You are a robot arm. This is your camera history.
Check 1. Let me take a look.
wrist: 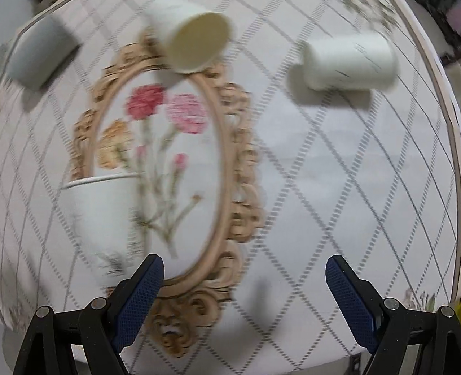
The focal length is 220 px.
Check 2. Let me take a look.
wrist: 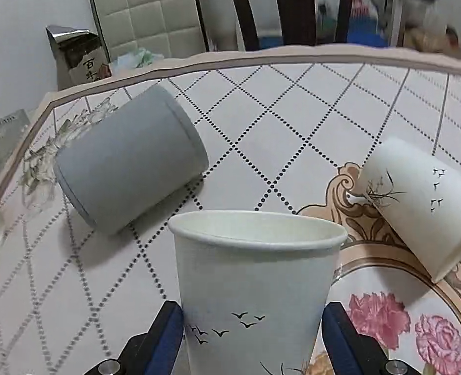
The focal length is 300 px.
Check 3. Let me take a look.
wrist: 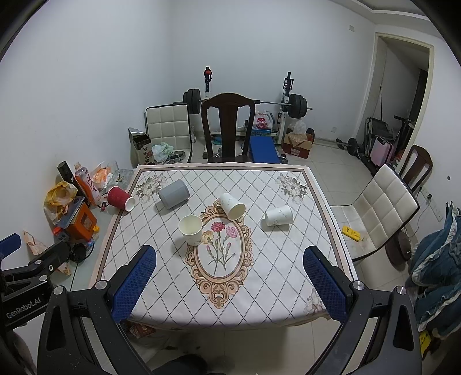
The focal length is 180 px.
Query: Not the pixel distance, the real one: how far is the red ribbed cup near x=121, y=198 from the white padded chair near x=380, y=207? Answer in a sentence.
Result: The distance of the red ribbed cup near x=121, y=198 from the white padded chair near x=380, y=207 is about 140.3 cm.
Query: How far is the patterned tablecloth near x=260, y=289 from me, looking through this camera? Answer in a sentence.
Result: The distance between the lens and the patterned tablecloth near x=260, y=289 is 46.2 cm.
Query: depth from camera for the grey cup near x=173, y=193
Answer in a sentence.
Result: The distance between the lens and the grey cup near x=173, y=193 is 63.0 cm.
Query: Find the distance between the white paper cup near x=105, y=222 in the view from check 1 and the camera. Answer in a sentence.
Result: Measured from the camera, the white paper cup near x=105, y=222 in the view from check 1 is 14.9 cm away.
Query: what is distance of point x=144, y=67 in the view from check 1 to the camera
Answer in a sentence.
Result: Seen from the camera, point x=144, y=67 in the view from check 1 lies at a depth of 21.8 cm.
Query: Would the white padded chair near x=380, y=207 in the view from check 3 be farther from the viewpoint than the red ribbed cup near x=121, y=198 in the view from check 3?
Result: Yep
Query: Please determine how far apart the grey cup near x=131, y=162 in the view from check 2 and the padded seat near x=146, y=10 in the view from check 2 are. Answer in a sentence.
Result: The distance of the grey cup near x=131, y=162 in the view from check 2 from the padded seat near x=146, y=10 in the view from check 2 is about 104.7 cm.
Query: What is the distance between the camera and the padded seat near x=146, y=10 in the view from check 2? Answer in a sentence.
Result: In camera coordinates, the padded seat near x=146, y=10 in the view from check 2 has a depth of 97.3 cm.
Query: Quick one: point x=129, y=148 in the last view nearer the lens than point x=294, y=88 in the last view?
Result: Yep
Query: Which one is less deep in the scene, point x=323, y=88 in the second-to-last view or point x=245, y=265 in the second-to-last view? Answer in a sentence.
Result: Depth-wise, of point x=323, y=88 in the second-to-last view and point x=245, y=265 in the second-to-last view, the nearer is point x=245, y=265 in the second-to-last view.
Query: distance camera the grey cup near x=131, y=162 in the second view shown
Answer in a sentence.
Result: From where the picture was taken, the grey cup near x=131, y=162 in the second view shown is about 19.9 cm away.
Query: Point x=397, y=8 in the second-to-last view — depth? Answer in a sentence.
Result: Point x=397, y=8 in the second-to-last view is at a depth of 147.7 cm.
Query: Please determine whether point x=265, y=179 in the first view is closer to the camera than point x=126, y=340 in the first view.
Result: Nope
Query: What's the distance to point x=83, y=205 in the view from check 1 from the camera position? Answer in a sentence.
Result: From the lens, point x=83, y=205 in the view from check 1 is about 14.3 cm away.
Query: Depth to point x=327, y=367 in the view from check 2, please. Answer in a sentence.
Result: The estimated depth of point x=327, y=367 in the view from check 2 from the camera is 15.1 cm.
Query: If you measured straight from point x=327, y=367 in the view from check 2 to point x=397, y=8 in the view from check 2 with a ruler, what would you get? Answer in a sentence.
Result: The 3D distance between point x=327, y=367 in the view from check 2 and point x=397, y=8 in the view from check 2 comes to 209.1 cm.
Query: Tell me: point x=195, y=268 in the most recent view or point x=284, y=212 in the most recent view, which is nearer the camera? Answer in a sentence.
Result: Checking point x=195, y=268 in the most recent view against point x=284, y=212 in the most recent view, the one with less depth is point x=195, y=268 in the most recent view.
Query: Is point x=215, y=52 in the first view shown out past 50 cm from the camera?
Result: Nope
